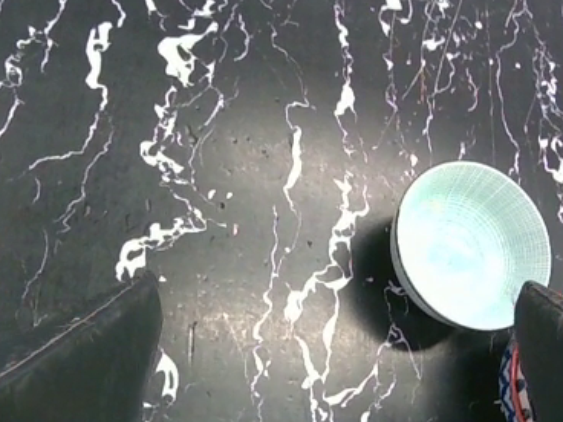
**Question:** Is the camera more than 58 centimetres away from point [294, 413]? Write 1 for yes and 0 for no.
**Answer:** 0

**Question:** Guess how far point [487, 110] is from the lens. In centimetres, please.
**Answer:** 47.8 centimetres

**Question:** Quick one: point [485, 301] or point [279, 57], which is farther out from the camera?
**Answer:** point [279, 57]

**Question:** Would you say point [201, 155] is behind point [546, 314], depth-wise, from the camera's view? Write 1 for yes and 0 for no.
**Answer:** 1

